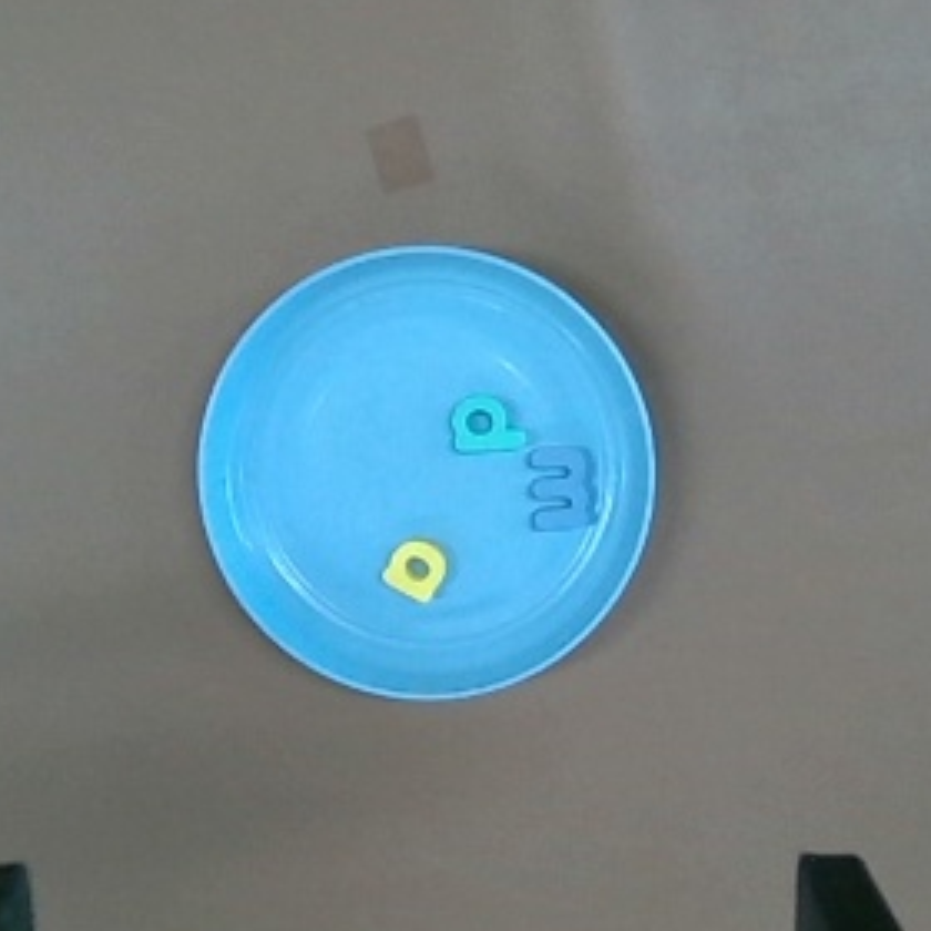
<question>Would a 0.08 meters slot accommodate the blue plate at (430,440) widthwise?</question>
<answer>No.</answer>
